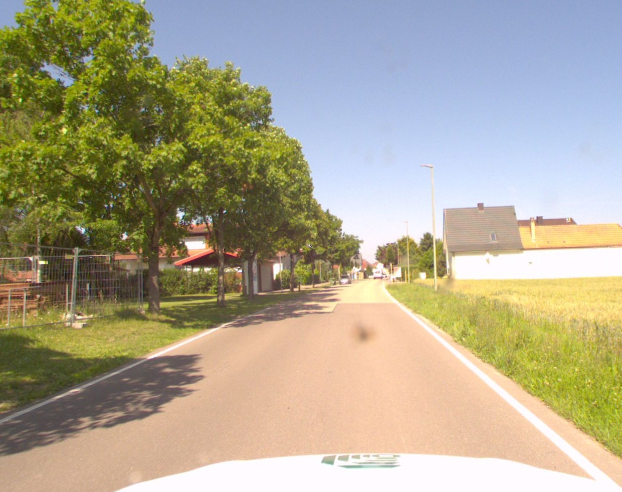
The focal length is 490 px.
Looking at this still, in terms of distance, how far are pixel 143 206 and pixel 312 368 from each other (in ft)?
33.1

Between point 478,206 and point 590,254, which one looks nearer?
point 590,254

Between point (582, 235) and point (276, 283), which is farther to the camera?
point (582, 235)

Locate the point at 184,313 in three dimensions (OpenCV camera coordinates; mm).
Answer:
(-5083, 2769, 20436)

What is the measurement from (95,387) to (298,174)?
55.0 ft

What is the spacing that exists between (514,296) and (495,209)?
50173 mm

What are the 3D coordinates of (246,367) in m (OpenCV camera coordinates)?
(-1.04, 2.03, 8.25)

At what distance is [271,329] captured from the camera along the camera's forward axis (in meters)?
13.9

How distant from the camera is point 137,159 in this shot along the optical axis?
12296 mm

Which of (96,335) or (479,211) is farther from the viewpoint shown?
(479,211)

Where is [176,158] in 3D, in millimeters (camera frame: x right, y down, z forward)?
(-3248, -2107, 12460)

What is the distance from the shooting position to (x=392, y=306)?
2149cm

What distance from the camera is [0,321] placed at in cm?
1331

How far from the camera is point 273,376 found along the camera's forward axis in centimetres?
733

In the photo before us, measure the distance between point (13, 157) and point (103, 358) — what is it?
551 centimetres

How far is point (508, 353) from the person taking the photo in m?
7.10

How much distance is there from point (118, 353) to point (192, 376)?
364cm

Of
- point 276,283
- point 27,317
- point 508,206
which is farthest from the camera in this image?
point 508,206

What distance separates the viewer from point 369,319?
15371 mm

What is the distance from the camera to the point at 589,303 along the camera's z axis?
1239 centimetres

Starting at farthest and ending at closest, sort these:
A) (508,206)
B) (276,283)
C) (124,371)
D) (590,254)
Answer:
(508,206) → (590,254) → (276,283) → (124,371)

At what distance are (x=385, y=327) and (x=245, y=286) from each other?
82.1ft

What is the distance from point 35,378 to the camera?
814 cm
